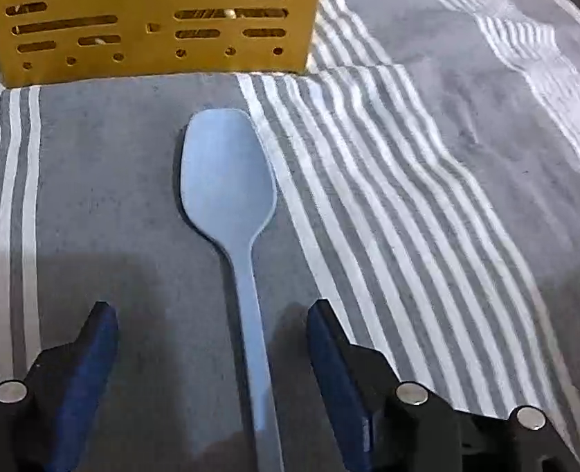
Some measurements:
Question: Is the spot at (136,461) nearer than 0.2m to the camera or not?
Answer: yep

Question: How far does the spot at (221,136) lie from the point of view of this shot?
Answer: 0.15m

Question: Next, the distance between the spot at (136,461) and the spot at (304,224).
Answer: 0.09m

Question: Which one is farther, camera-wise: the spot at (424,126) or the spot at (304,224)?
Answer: the spot at (424,126)

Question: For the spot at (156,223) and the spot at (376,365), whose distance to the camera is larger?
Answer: the spot at (156,223)

